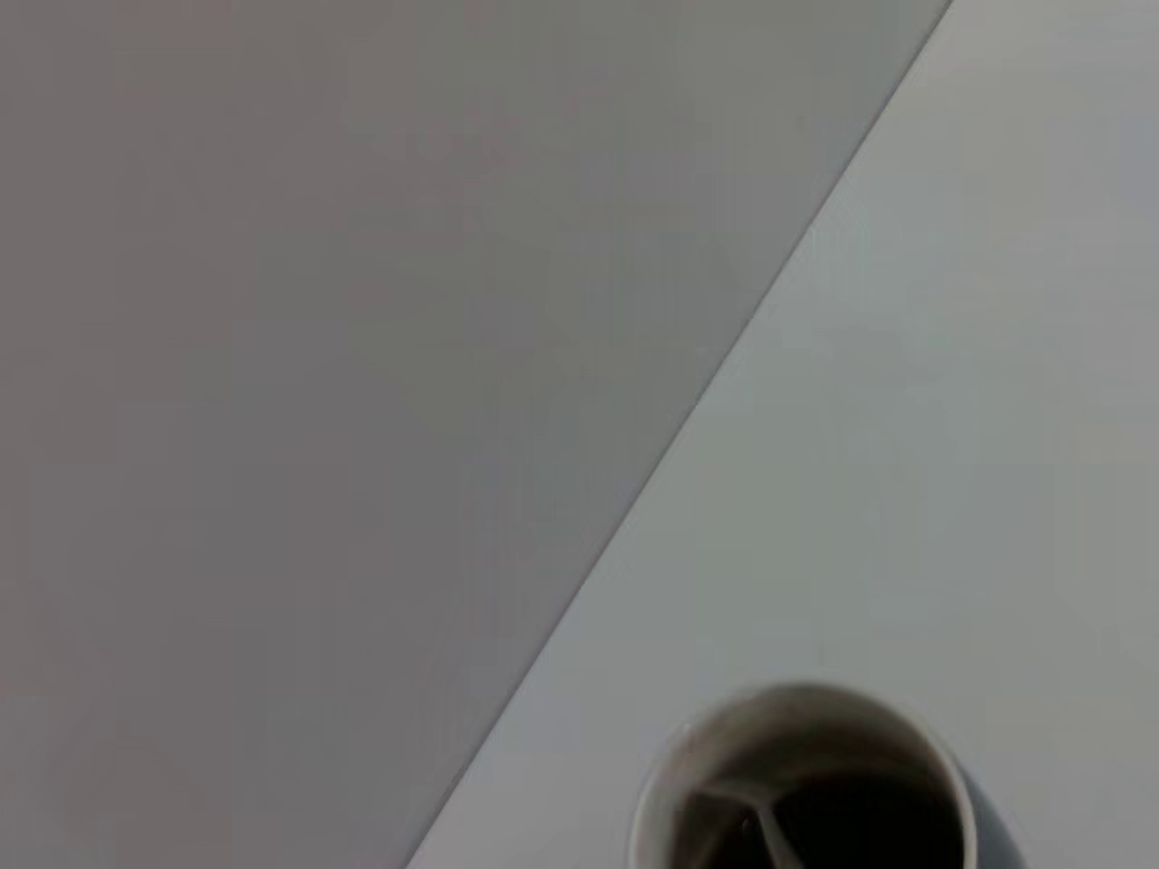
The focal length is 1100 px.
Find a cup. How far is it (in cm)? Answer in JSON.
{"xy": [790, 777], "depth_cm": 30.1}
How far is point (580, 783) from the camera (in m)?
0.38
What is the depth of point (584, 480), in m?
0.41
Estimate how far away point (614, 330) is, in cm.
40.9
